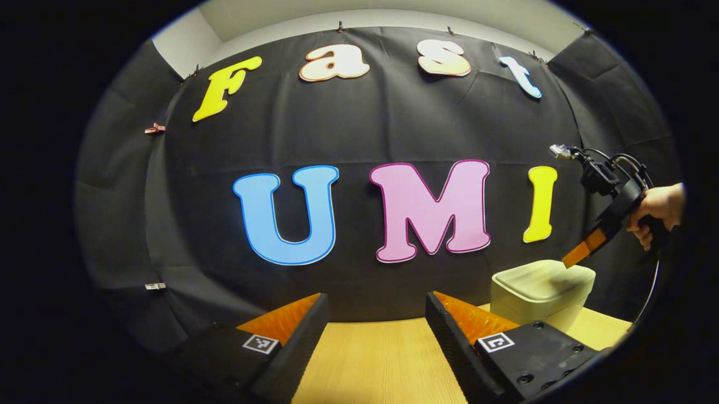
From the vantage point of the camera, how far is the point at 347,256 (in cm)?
56.1

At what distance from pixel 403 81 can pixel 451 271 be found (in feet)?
2.261

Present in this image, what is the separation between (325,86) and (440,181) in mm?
478

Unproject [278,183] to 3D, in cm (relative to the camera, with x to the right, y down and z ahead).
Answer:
(-23.1, -5.8, 54.5)

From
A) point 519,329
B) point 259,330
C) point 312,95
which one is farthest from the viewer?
point 312,95

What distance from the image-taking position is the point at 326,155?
0.540m

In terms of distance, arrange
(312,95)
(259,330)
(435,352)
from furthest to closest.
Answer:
(312,95) → (435,352) → (259,330)

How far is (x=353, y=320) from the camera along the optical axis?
0.588 m

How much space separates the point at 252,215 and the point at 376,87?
0.568 metres

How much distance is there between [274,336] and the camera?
0.075m

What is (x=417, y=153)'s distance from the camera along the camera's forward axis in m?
0.533

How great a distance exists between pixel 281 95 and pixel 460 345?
726 millimetres

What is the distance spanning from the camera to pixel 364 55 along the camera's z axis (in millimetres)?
518

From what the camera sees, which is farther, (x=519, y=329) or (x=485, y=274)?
(x=485, y=274)

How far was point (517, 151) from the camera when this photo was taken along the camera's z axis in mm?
509

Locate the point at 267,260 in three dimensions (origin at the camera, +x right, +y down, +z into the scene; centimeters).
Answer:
(-29.0, 20.6, 56.7)

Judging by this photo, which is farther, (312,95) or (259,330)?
(312,95)

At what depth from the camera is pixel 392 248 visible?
549 mm

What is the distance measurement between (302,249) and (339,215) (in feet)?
0.518

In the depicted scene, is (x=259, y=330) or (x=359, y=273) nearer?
(x=259, y=330)

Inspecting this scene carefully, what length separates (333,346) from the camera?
47.6 cm

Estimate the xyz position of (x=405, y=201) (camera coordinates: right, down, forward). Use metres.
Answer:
(0.124, -0.003, 0.540)

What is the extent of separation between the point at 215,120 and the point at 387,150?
0.629 meters
